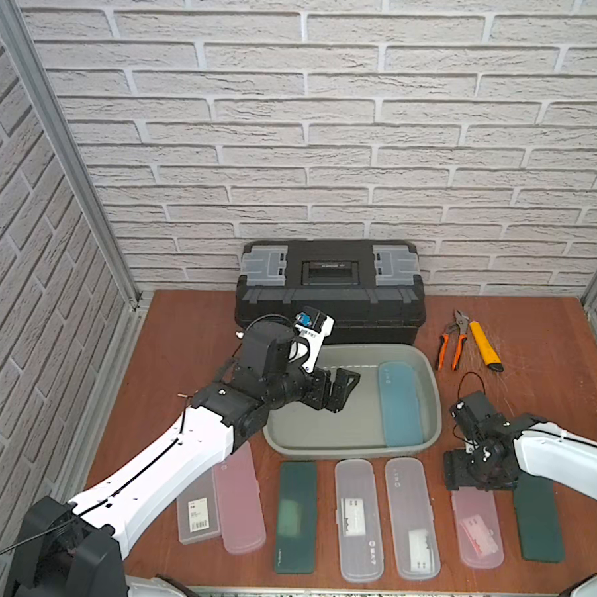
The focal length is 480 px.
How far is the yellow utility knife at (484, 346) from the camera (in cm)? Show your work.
Endpoints: (470, 322), (499, 371)
True span: about 14.0 cm
Span in the image = sqrt((499 - 470)^2 + (371 - 322)^2) = 57 px
Depth = focal length * true span / span in the image = 480 * 14.0 / 57 = 117.9 cm
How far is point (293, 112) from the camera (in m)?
0.905
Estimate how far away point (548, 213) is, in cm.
108.6
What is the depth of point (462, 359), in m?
1.110
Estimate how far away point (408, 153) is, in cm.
97.2
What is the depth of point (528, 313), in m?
1.212
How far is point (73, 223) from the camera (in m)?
1.004
